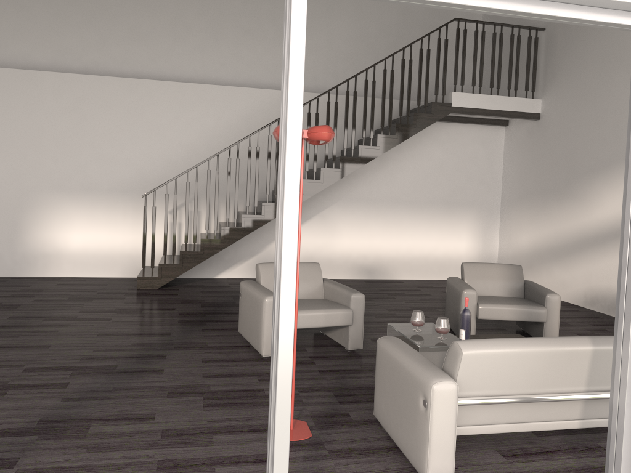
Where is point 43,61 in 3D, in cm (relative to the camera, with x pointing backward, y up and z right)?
(-881, 249, -439)

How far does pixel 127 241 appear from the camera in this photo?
8.26 meters

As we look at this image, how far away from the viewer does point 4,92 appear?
7.81 metres

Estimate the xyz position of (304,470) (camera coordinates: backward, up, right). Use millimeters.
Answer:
(-2776, -1296, -55)

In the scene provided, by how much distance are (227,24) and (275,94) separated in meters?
1.80

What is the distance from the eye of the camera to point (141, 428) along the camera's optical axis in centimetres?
317

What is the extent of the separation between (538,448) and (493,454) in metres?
0.31

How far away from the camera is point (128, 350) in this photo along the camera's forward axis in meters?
4.66

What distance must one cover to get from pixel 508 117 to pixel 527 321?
4.19 m

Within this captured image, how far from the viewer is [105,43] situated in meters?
8.99

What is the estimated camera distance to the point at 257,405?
3.58m

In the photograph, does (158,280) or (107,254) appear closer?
(158,280)

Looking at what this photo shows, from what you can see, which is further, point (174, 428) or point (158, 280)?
point (158, 280)

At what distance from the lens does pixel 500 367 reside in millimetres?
2708

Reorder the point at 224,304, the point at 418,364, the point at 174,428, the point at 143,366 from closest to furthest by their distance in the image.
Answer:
1. the point at 418,364
2. the point at 174,428
3. the point at 143,366
4. the point at 224,304

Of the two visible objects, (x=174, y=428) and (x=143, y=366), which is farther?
(x=143, y=366)

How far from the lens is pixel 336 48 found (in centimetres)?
981

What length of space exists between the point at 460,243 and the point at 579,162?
248cm

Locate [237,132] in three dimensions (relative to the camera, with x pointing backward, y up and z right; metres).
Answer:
(-8.53, 1.29, -1.22)

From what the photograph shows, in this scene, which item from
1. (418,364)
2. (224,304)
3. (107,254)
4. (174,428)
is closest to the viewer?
(418,364)

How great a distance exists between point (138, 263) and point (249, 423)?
5535 mm

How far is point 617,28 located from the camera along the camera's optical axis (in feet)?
7.61

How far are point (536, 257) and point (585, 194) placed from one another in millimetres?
1421
